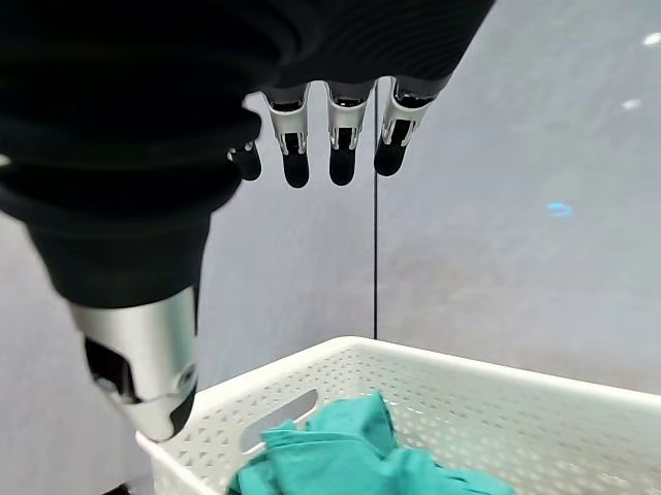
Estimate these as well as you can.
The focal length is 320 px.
What's the camera depth reading for the surface at (x=180, y=427) in centimeters? Format: JSON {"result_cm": 9.2}
Say which is nearer to the lens: the surface at (x=177, y=360) or the surface at (x=265, y=407). Format: JSON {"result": "surface at (x=177, y=360)"}
Need depth of the surface at (x=374, y=27) from the camera. Answer in centimeters. Format: JSON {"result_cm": 6.5}
How far back from the lens is the surface at (x=473, y=457) in centimeters? Format: JSON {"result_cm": 33.5}
